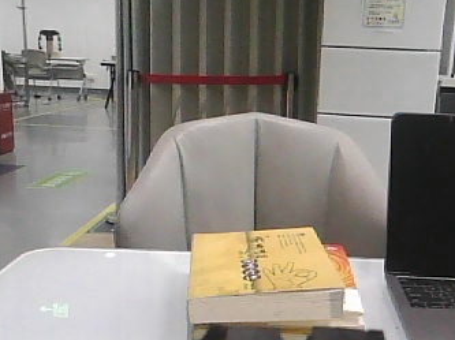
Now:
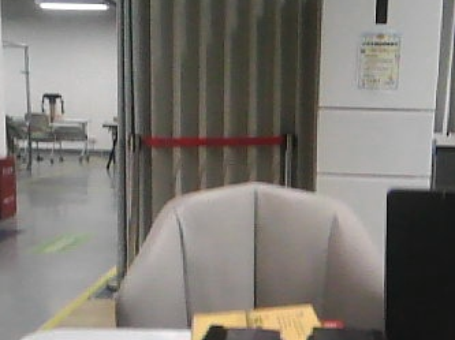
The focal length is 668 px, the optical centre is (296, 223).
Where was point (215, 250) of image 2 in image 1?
[215, 177]
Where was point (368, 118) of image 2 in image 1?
[372, 57]
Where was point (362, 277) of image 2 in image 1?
[364, 204]
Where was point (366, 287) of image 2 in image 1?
[368, 213]
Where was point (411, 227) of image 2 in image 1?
[417, 148]
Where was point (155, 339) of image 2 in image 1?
[155, 258]
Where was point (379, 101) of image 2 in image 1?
[383, 40]
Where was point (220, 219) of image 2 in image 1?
[221, 145]
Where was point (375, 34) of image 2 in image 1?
out of view
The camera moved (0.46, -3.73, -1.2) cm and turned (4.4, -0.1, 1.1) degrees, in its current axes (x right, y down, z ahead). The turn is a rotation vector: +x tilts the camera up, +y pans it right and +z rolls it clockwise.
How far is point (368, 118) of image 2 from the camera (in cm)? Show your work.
Same point in image 1: (372, 57)
Lens distortion: small
Corrected for the turn = (372, 57) rotated by (-4.4, 0.1, -1.1) degrees = (369, 109)
Shift in y = 109 - 118 = -9 px, too small to triangulate
Estimated depth ~ 324.0 cm
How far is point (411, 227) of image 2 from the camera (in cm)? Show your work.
Same point in image 1: (417, 148)
Lens distortion: small
Corrected for the turn = (417, 148) rotated by (-4.4, 0.1, -1.1) degrees = (417, 197)
Shift in y = 197 - 227 = -30 px
Pixels from centre = 197 - 223 = -26 px
Depth = (focal length * move down - pixels from centre * move ahead) / shift = (668 * (-3.73) - (-26) * (-1.2)) / (-30) = (-2491.64 - 31.2) / (-30) = -2522.84 / (-30) = 84.1 cm
